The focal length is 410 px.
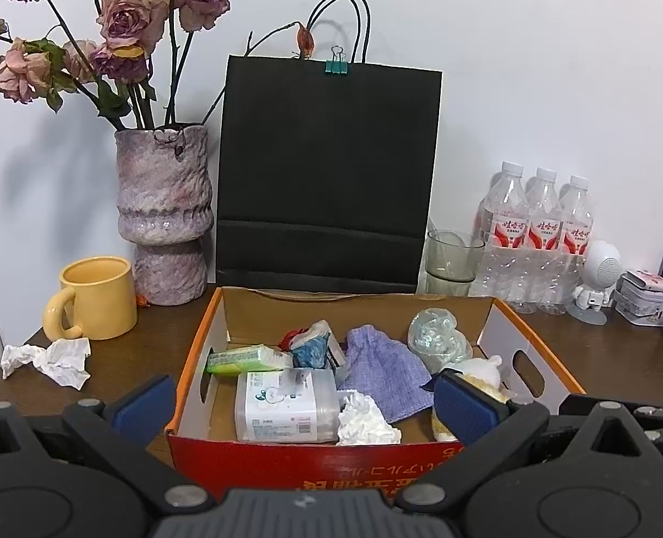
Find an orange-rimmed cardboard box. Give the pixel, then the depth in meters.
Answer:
(194, 349), 0.314 meters

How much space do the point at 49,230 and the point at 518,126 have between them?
2.638 ft

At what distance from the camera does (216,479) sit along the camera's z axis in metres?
0.240

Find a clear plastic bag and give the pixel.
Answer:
(436,335)

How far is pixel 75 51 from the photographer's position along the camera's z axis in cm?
39.2

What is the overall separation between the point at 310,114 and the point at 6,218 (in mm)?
615

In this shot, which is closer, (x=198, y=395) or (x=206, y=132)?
(x=198, y=395)

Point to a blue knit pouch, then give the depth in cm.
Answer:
(382, 368), 40.0 cm

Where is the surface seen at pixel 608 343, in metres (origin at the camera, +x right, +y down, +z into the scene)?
(0.436, 0.112, 0.519)

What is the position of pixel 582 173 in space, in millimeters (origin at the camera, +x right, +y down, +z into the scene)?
(418, -159, 569)

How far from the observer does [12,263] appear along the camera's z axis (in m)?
0.619

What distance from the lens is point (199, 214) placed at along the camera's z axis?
502mm

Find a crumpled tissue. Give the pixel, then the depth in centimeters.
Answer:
(366,422), 30.1 centimeters

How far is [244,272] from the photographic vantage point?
50.0 centimetres

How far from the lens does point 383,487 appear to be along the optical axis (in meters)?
0.256

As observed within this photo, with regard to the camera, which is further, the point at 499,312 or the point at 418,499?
the point at 499,312

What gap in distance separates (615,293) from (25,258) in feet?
3.718

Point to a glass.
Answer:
(452, 262)

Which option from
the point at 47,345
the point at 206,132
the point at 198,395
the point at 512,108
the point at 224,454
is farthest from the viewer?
the point at 512,108

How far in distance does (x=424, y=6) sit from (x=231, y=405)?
0.568m

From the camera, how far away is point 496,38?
0.497 meters

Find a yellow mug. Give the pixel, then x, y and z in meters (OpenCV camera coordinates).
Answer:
[97, 297], at (-0.267, 0.032, 0.409)

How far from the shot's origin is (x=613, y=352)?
496mm
